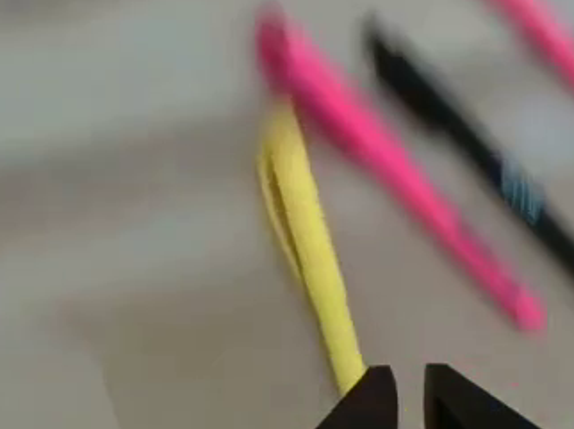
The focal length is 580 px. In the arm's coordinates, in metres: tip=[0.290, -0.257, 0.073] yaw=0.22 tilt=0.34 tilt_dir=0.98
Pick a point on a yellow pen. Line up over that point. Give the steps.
Yellow pen: pixel (303, 248)
Spot straight below the gripper: (321, 313)
Error right in the image ≈ -0.006 m
Error up in the image ≈ 0.021 m
Image right, in the arm's axes = (cos(yaw), sin(yaw)) = (cos(0.22), sin(0.22)) = (0.976, 0.218)
Image up, in the arm's axes = (-sin(yaw), cos(yaw)) = (-0.218, 0.976)
Move = error right × image right + error up × image up = -0.006 × (0.976, 0.218) + 0.021 × (-0.218, 0.976) = (-0.010, 0.019) m
Target = tip + move = (0.290, -0.257) + (-0.010, 0.019) = (0.280, -0.238) m
Length of the move = √((-0.010)² + 0.019²) = 0.021 m
Lined up already (within 0.02 m)? 0.021 ≥ 0.02, so no
